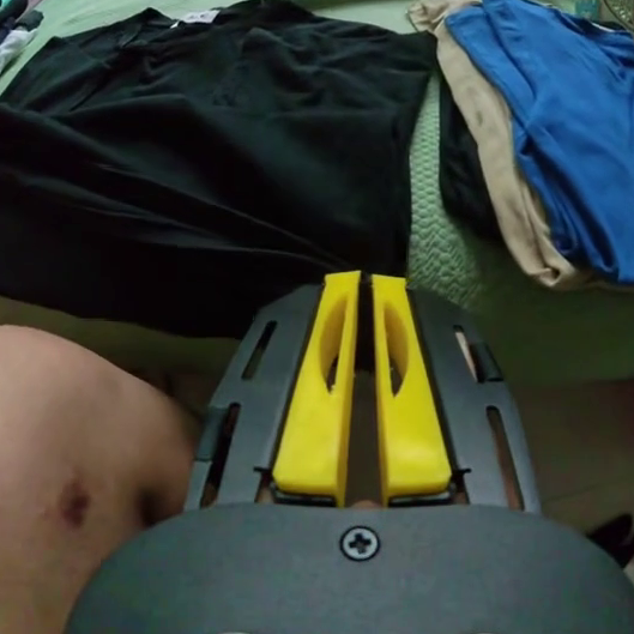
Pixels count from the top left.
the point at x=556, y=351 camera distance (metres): 0.212
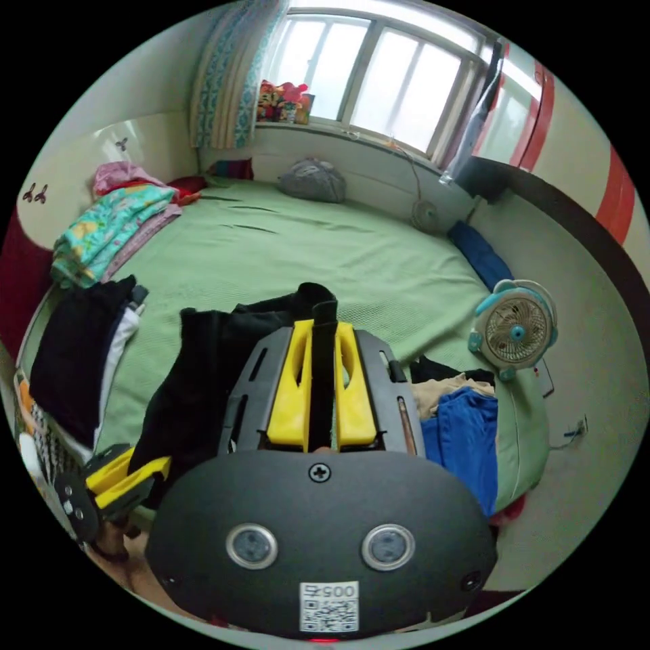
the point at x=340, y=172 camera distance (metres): 0.981
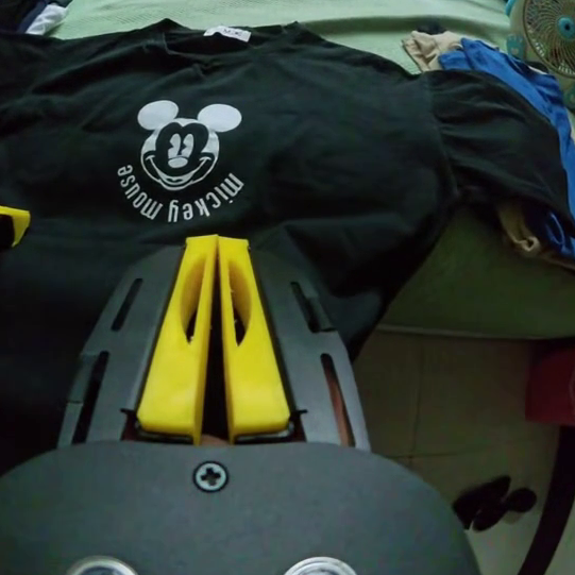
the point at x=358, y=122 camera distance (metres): 0.279
